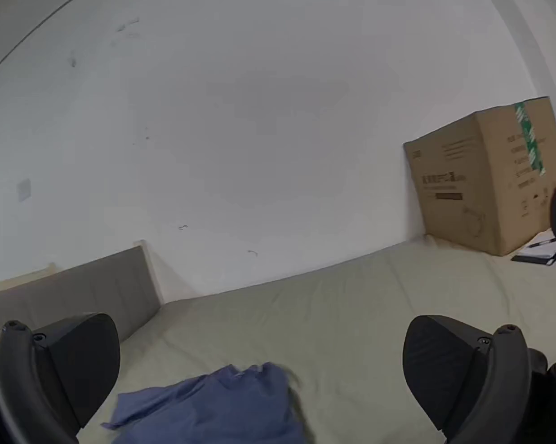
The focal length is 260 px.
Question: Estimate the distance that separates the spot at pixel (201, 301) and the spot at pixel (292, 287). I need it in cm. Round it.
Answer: 49 cm

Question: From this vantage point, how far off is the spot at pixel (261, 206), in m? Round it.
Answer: 1.28 m

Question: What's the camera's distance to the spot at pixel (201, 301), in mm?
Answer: 1241 mm

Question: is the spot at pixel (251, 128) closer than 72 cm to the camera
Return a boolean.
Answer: False

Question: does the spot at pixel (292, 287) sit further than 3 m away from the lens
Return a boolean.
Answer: False

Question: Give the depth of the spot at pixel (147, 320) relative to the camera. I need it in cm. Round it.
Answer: 110 cm

